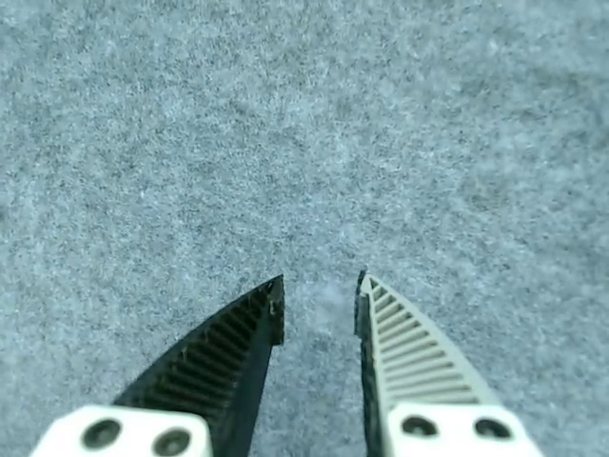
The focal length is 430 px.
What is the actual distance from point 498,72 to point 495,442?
0.336 ft

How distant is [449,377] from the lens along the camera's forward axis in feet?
0.28

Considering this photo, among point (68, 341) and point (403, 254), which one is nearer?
point (403, 254)

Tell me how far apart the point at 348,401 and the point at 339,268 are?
46mm

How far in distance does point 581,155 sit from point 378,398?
0.09 m

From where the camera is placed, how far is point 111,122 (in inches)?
6.43

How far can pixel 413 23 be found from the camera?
13.3 centimetres

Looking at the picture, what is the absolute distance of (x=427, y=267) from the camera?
137 millimetres

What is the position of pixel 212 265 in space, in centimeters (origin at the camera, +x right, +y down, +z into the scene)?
(-3.4, 1.3, 15.6)

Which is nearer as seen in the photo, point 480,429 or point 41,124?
point 480,429

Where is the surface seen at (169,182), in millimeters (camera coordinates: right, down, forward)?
(-50, -17, 159)

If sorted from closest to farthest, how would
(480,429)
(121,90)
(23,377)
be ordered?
(480,429)
(121,90)
(23,377)

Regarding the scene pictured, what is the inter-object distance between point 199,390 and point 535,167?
11.0 cm

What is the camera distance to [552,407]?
0.429 feet

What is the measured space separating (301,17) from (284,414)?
136mm

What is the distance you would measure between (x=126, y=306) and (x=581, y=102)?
0.17 meters

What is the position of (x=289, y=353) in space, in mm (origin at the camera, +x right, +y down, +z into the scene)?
(-5, 44, 151)

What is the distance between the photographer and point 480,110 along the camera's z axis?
0.425 feet

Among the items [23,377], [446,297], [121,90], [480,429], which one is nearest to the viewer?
[480,429]

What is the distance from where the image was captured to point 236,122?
15.0 cm

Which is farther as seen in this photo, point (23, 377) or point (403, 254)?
point (23, 377)

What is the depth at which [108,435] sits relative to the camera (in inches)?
2.83

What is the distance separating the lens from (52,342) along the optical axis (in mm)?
178
